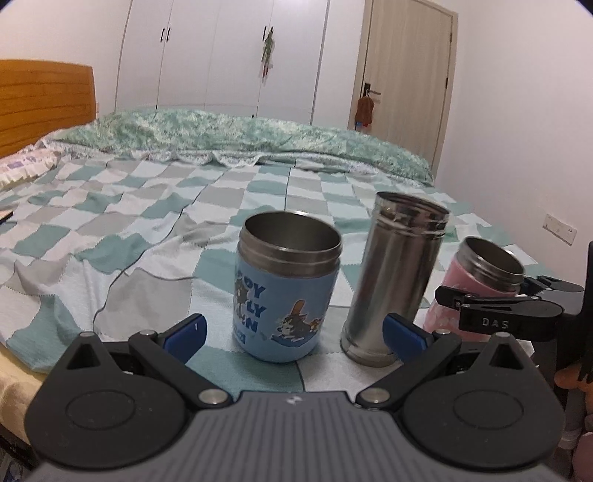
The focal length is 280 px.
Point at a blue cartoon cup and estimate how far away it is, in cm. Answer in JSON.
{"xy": [287, 253], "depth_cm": 18.0}
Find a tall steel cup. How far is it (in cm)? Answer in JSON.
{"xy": [406, 233], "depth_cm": 18.8}
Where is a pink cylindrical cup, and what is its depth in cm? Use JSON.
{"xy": [482, 270], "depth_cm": 20.9}
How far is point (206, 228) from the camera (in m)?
0.443
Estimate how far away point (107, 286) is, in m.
0.258
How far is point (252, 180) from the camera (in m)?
0.751
